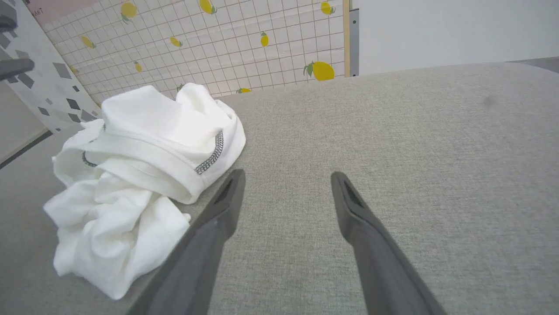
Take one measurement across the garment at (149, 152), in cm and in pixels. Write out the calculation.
Physical size ≈ 22.2 cm
Edge pixels: (61, 275), (198, 84)
Apparent size = √((198 - 61)² + (275 - 84)²) = 235 px
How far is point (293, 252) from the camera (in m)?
0.145
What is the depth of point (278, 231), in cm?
16.0
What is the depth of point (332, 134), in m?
0.235
